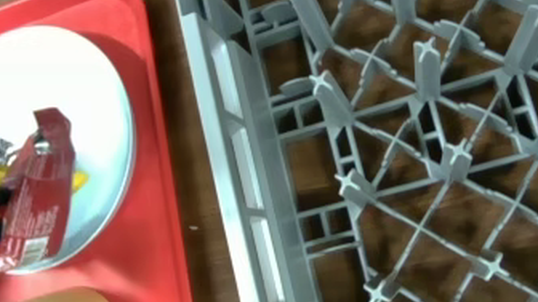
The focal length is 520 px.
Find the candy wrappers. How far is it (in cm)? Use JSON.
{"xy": [32, 200], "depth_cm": 32.9}
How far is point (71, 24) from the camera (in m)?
0.408
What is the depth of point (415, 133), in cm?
32.0
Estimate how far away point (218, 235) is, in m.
0.358
